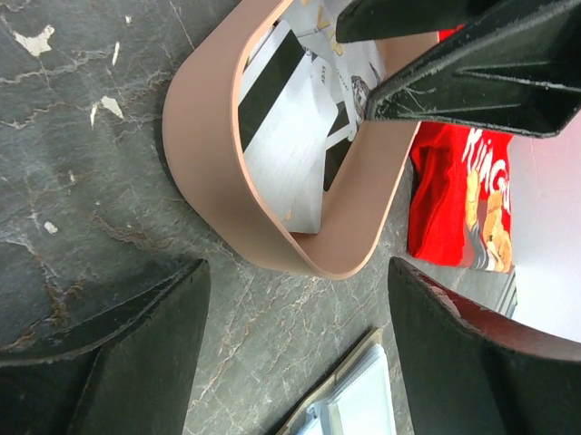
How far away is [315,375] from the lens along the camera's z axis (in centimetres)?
21.3

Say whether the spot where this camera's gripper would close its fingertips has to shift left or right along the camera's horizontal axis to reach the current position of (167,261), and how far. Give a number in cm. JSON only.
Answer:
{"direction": "left", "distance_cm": 4.7}

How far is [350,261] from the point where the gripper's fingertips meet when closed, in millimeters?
29

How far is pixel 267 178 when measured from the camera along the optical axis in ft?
0.534

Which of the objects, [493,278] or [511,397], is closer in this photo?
[511,397]

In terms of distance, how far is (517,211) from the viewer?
63.9 cm

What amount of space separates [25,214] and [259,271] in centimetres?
9.5

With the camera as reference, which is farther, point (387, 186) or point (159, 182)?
point (387, 186)

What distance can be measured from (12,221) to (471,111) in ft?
0.545

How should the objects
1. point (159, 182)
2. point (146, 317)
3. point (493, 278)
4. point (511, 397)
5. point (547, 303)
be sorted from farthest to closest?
point (547, 303) > point (493, 278) > point (159, 182) > point (146, 317) > point (511, 397)

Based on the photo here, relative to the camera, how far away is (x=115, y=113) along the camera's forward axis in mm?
128

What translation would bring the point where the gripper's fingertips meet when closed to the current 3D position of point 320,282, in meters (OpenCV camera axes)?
(0.014, 0.017, 0.067)

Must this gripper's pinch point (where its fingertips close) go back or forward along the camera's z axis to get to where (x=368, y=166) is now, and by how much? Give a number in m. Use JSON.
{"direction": "forward", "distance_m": 0.057}

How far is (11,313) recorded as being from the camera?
0.106 meters

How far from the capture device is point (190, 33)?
0.490 feet

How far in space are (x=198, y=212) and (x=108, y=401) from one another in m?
0.080

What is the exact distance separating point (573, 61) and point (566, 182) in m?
0.542

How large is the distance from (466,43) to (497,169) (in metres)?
0.413

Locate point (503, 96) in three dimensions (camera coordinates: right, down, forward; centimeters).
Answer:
(8.8, -5.0, 15.8)

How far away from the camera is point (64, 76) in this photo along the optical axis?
0.116 meters

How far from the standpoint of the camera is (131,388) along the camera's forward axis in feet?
0.264

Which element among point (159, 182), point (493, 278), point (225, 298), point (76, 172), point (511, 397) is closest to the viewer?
point (511, 397)

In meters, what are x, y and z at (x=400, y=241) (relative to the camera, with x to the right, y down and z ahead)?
(0.084, 0.018, 0.297)

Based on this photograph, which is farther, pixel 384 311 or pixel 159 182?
pixel 384 311

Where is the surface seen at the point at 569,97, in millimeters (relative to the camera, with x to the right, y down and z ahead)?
(108, -47, 147)

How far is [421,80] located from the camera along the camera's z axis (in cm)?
14.6

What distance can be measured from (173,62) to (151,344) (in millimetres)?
102
